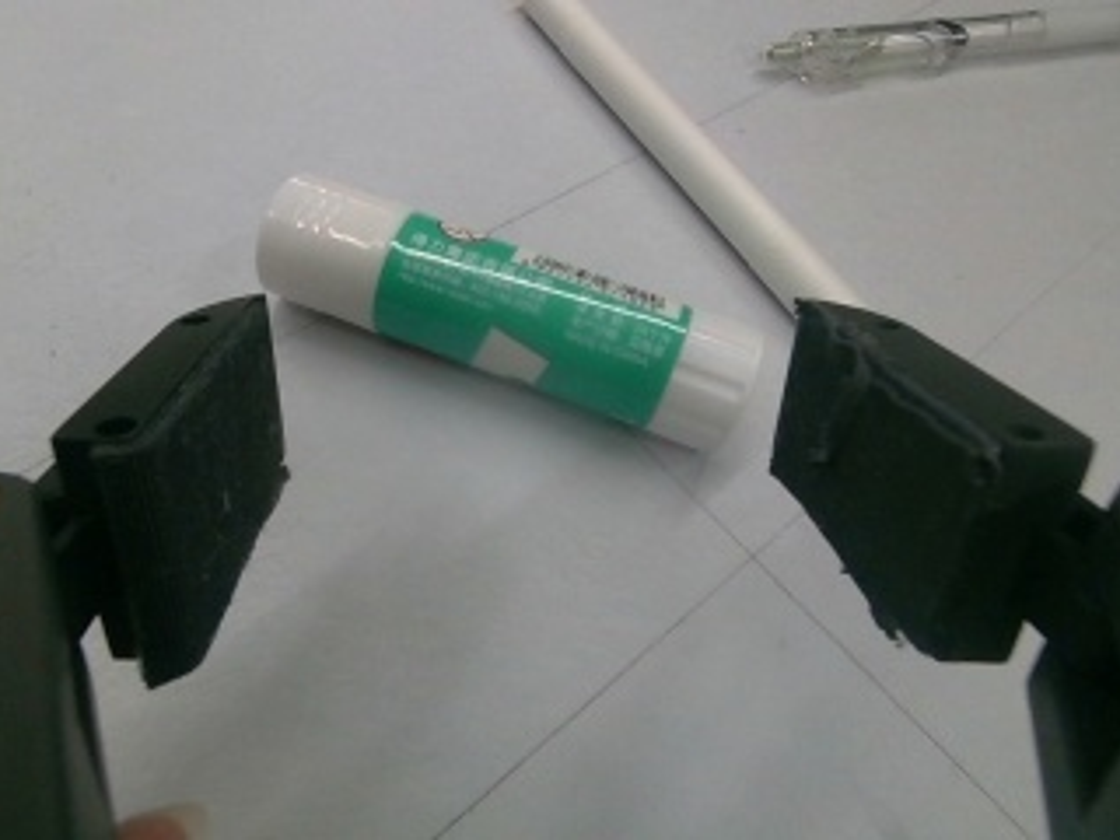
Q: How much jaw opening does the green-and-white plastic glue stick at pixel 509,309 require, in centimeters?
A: 2.4cm or so.
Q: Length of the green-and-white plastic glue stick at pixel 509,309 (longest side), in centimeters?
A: That's around 9.6cm.
